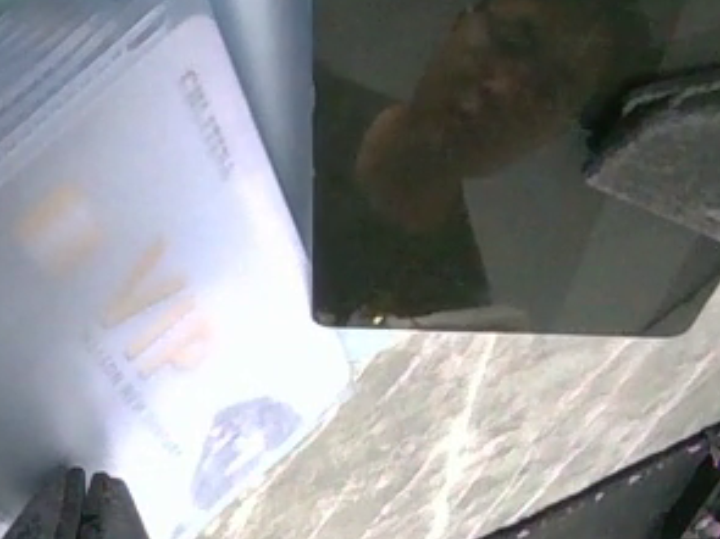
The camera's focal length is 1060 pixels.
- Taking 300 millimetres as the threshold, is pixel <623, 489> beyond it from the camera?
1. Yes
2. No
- 1.
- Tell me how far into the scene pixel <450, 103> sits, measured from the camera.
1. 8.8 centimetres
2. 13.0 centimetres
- 2.
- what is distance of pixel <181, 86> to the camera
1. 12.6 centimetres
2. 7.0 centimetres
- 1.
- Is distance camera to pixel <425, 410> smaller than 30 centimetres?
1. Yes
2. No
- 1.
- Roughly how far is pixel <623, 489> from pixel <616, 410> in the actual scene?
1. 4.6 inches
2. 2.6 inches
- 2.
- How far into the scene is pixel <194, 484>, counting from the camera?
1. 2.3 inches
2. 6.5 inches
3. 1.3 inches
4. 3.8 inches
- 2.
